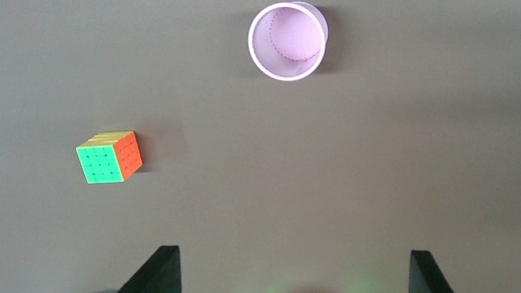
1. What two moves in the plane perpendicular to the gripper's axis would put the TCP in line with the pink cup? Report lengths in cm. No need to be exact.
To point right at the pink cup, I need to shift 3 cm to the left and 16 cm up.
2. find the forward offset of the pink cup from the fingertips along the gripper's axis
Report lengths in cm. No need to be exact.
Along where the gripper points, the separation between its tips and the pink cup is 38 cm.
